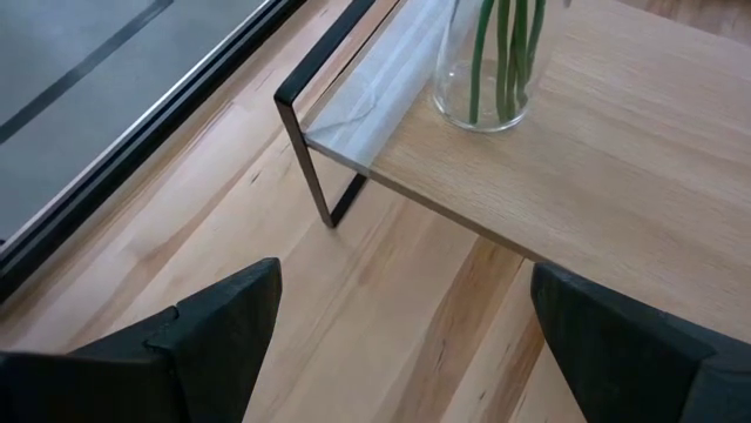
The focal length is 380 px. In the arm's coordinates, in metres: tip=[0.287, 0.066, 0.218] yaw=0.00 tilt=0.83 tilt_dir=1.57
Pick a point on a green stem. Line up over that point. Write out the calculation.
Green stem: pixel (473, 118)
Spot straight below the gripper: (391, 366)
Error right in the image ≈ 0.045 m
Error up in the image ≈ 0.115 m
Image right, in the arm's axes = (cos(yaw), sin(yaw)) = (cos(0.00), sin(0.00)) = (1.000, 0.000)
Image up, in the arm's axes = (-sin(yaw), cos(yaw)) = (0.000, 1.000)
Move = error right · image right + error up · image up = 0.045 · (1.000, 0.000) + 0.115 · (0.000, 1.000) = (0.045, 0.115) m
New position = tip + move = (0.287, 0.066) + (0.045, 0.115) = (0.332, 0.181) m
Distance to move = √(0.045² + 0.115²) = 0.123 m
Already lined up (within 0.02 m)? 0.123 ≥ 0.02, so no
